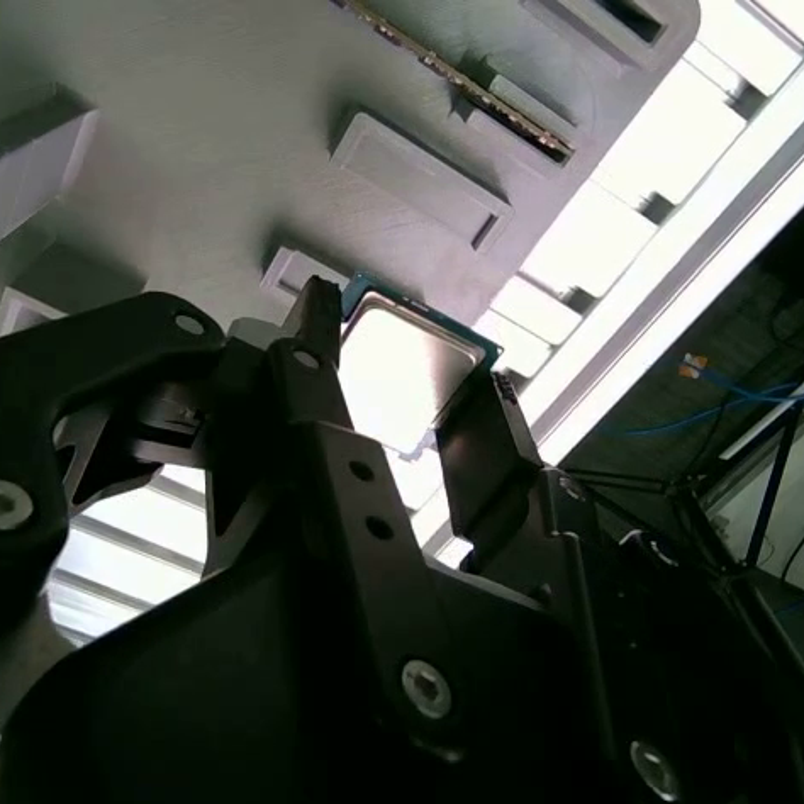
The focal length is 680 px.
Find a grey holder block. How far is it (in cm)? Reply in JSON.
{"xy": [372, 151], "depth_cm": 20.0}
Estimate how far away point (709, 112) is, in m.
0.210
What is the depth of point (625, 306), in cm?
24.8
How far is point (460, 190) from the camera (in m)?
0.207
